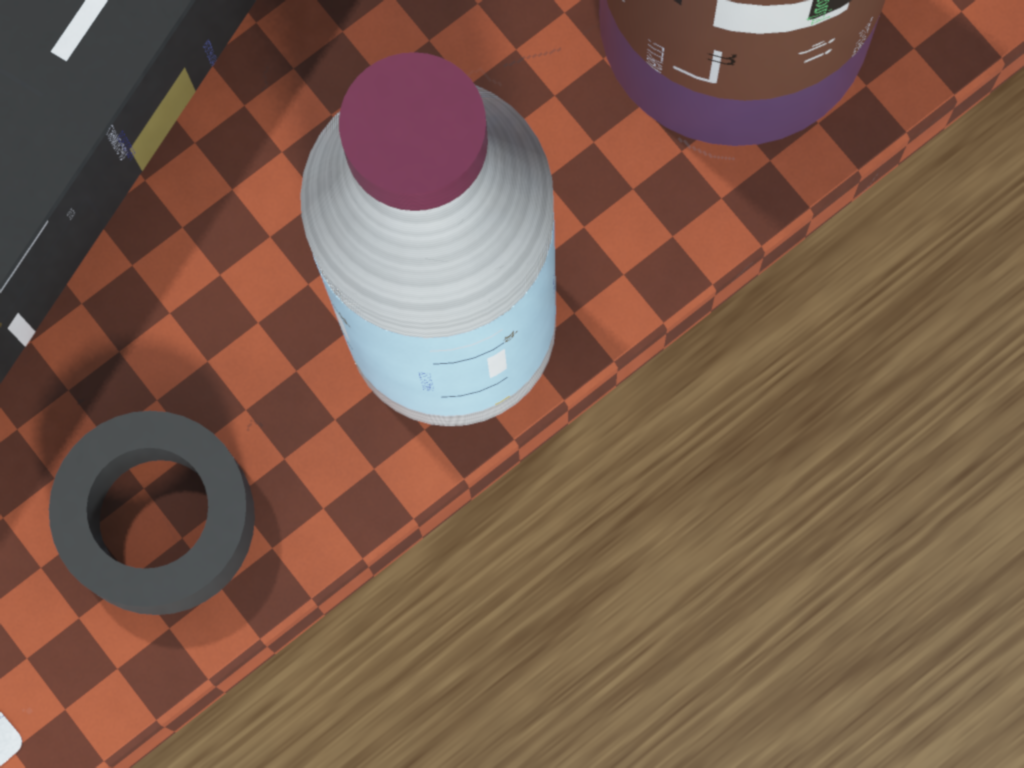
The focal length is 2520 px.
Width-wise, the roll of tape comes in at 5.4 cm.
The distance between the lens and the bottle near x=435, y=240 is 53.7 cm.
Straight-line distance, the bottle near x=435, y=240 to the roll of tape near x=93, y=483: 16.6 cm.
